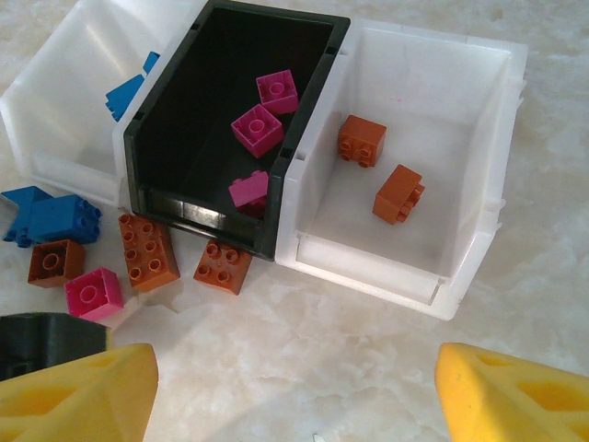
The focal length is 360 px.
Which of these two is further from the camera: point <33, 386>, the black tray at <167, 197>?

black tray at <167, 197>

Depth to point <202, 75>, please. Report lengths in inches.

11.8

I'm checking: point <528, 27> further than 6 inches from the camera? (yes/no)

Yes

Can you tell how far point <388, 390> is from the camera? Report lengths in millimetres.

238

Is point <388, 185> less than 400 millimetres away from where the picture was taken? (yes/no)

Yes

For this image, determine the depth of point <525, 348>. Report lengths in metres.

0.237

